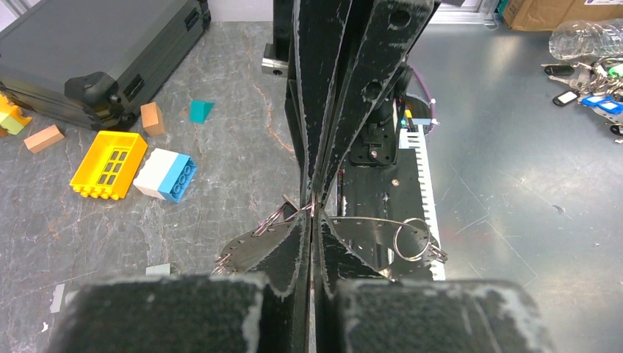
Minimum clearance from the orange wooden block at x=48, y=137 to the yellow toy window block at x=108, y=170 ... 8 cm
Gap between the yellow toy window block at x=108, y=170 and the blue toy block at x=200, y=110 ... 8 cm
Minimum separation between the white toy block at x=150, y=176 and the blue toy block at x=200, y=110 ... 9 cm
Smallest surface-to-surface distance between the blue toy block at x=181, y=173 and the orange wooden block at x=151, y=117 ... 9 cm
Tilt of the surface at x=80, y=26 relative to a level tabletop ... 8 deg
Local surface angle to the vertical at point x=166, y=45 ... 5 deg
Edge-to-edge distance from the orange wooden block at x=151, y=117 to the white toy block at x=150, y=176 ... 6 cm
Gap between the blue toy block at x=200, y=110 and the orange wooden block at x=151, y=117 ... 4 cm
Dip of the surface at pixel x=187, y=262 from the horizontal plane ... 0 deg
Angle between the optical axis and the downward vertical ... 31 deg
